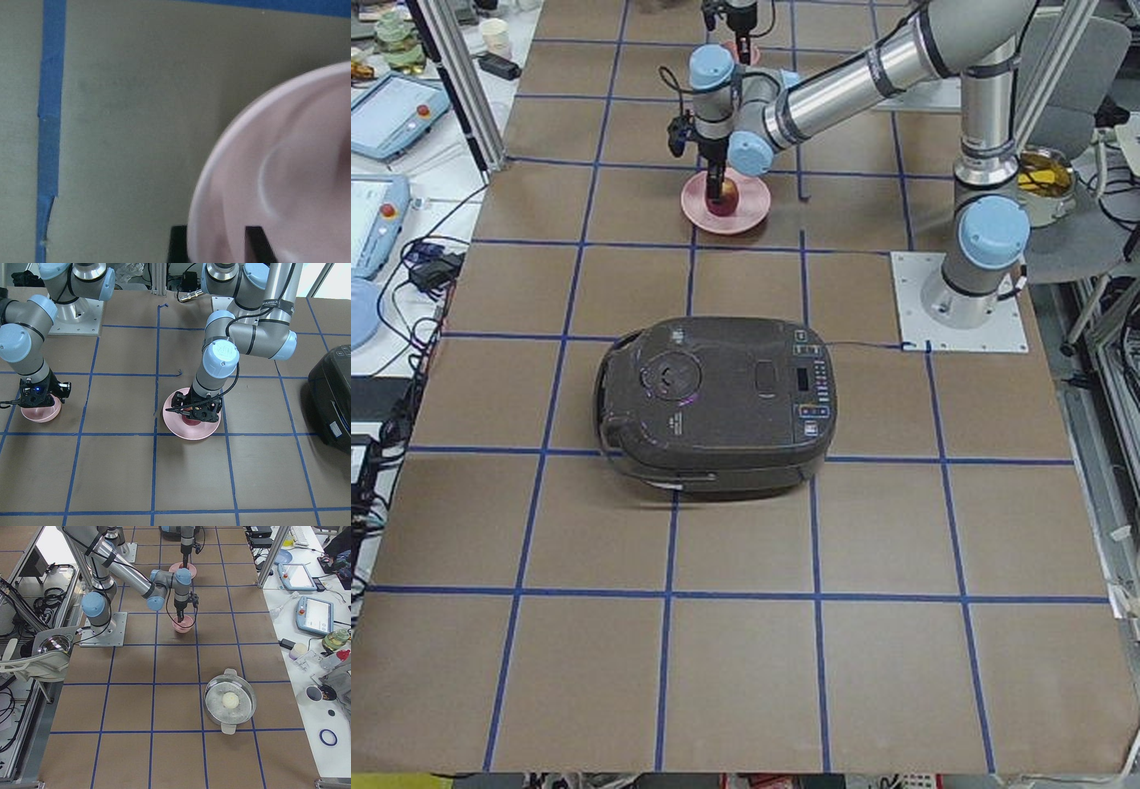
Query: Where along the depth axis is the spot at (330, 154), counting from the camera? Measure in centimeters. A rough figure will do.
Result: Around 17 centimeters.
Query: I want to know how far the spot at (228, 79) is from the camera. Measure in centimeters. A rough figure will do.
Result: Around 17 centimeters.
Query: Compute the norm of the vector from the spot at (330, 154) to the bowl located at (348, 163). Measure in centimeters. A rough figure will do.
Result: Around 1 centimeter.
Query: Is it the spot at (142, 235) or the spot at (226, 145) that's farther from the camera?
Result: The spot at (142, 235).
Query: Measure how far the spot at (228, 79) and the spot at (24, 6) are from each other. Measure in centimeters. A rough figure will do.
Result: Around 10 centimeters.
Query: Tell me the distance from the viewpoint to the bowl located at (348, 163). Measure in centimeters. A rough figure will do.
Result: Around 17 centimeters.
